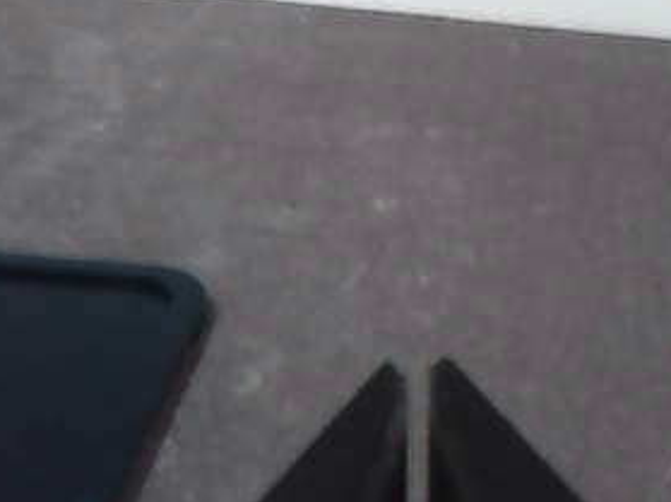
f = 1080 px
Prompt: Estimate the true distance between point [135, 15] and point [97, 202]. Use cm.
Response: 24.7cm.

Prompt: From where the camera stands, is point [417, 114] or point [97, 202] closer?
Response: Point [97, 202].

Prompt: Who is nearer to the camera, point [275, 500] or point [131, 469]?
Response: Point [275, 500].

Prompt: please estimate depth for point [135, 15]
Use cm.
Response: 68.3cm.

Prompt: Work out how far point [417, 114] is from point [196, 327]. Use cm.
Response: 22.6cm.

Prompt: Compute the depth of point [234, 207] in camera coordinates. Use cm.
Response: 47.6cm.

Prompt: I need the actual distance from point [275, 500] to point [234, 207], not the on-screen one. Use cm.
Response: 38.6cm.

